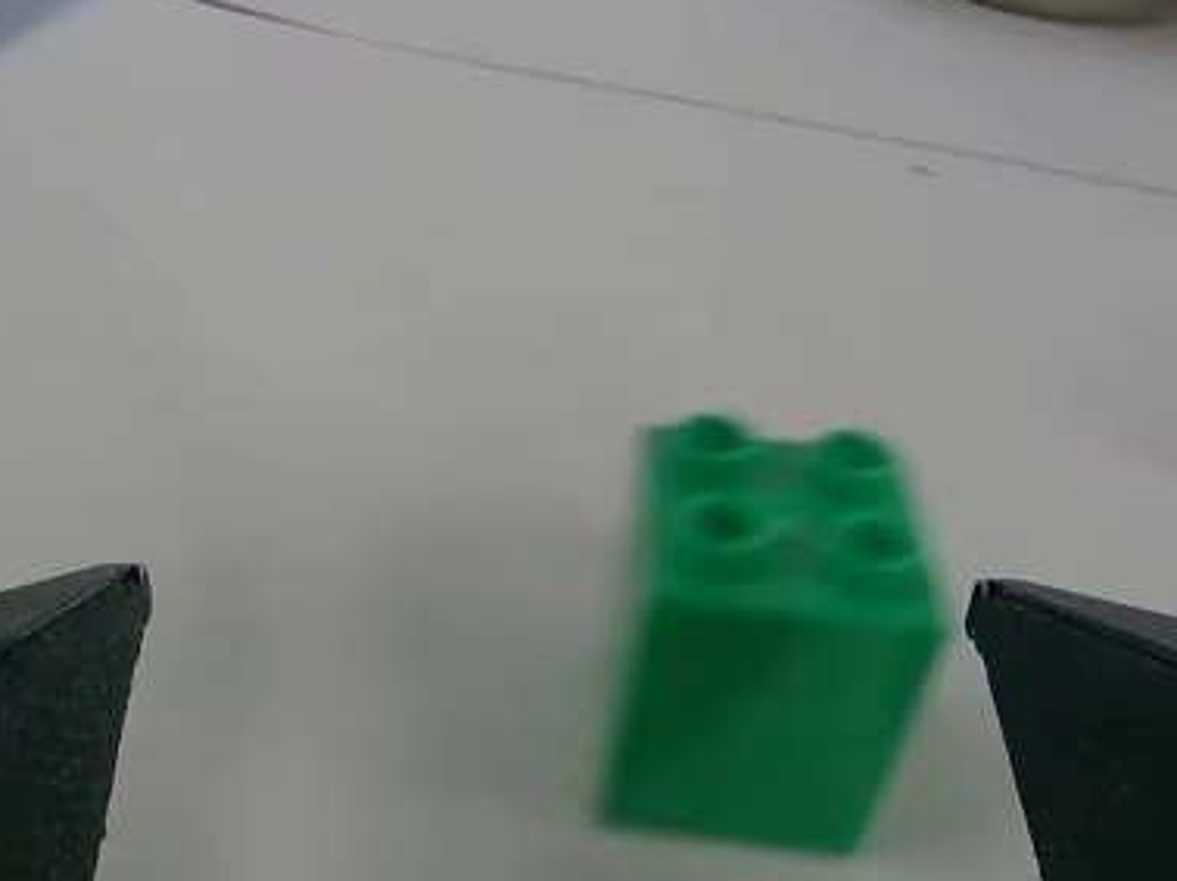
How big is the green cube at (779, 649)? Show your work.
Physical size ≈ 4.8 cm
Edge pixels: (754, 842), (808, 441)
Size in the image = √((808 − 754)² + (842 − 441)²) = 405 px
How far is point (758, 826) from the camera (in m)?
0.143
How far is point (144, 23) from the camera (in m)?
0.374
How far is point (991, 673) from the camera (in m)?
0.101
